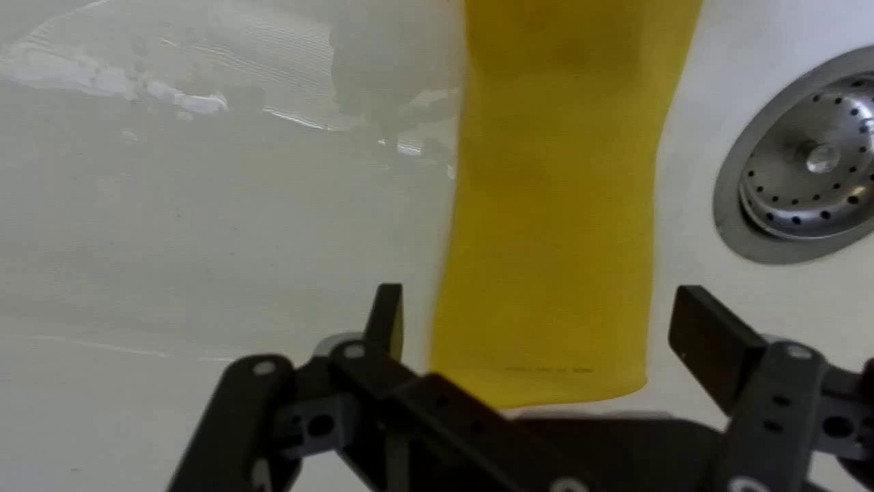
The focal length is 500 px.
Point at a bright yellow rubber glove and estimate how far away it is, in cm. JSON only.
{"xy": [578, 60], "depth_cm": 18.7}
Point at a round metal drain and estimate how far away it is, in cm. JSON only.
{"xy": [796, 173], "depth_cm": 24.5}
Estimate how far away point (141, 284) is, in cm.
22.7
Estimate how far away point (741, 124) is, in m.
0.216
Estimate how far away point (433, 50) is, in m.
0.184
